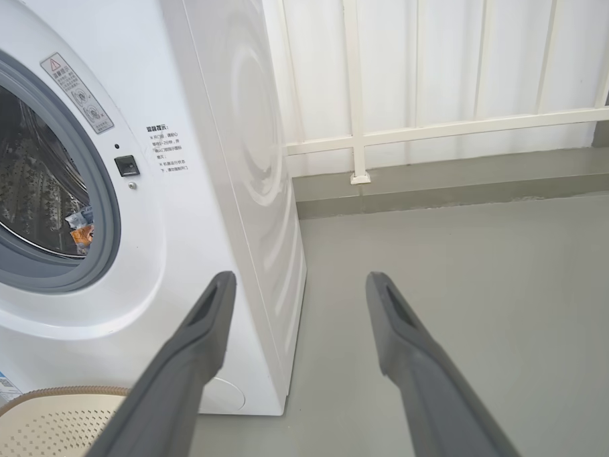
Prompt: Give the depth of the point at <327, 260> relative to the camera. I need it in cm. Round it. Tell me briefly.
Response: Seen from the camera, the point at <327, 260> lies at a depth of 91 cm.

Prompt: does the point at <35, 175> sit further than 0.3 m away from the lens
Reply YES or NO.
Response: YES.

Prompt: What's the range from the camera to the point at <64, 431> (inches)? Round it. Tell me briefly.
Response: Measured from the camera, the point at <64, 431> is 20 in away.

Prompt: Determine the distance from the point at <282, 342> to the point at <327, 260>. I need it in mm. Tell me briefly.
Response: The distance from the point at <282, 342> to the point at <327, 260> is 392 mm.

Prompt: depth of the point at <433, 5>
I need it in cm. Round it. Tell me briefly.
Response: The z-distance from the camera to the point at <433, 5> is 91 cm.

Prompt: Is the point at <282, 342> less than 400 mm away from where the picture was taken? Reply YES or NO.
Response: NO.

